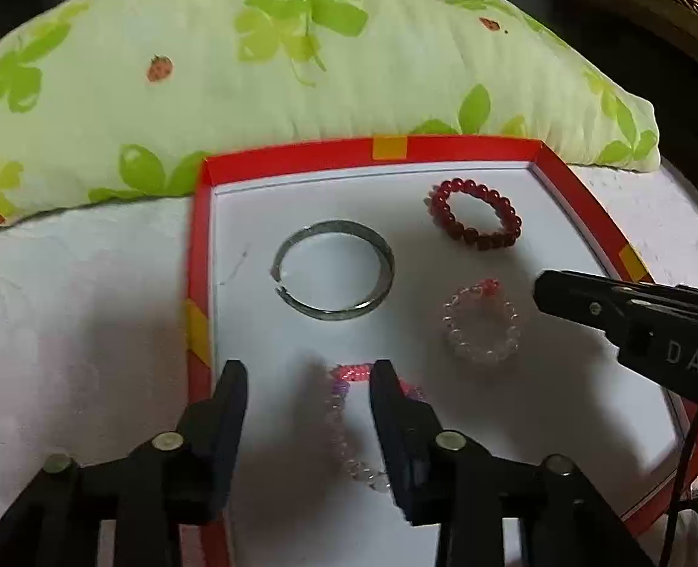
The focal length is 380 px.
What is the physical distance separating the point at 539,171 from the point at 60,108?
1.207 feet

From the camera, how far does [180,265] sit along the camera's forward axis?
0.666ft

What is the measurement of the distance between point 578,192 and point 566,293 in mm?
153

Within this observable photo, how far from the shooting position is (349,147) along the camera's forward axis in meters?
0.242

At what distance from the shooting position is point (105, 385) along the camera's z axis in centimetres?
15.3

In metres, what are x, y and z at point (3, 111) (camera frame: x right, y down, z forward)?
(-0.245, -0.126, 0.165)

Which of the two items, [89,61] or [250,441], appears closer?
[250,441]

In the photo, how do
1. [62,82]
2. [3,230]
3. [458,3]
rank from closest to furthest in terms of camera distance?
[62,82], [3,230], [458,3]

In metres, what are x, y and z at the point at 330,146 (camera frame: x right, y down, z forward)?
(-0.011, -0.090, 0.238)

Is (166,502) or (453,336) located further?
(453,336)

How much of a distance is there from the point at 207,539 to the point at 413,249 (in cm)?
17.8

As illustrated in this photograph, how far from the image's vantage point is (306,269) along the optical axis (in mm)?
200

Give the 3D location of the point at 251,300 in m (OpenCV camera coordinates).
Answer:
(-0.049, 0.009, 0.187)

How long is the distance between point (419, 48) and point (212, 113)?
15.2cm

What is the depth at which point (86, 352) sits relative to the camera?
161mm

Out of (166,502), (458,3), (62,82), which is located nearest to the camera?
(166,502)

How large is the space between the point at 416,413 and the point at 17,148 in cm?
28.7

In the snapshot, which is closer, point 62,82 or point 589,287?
point 589,287

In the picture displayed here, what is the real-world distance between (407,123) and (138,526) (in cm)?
26.1

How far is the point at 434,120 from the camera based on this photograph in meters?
0.248

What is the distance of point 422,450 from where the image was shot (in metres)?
0.080

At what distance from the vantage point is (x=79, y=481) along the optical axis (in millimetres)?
59

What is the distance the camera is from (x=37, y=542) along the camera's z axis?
0.040 m
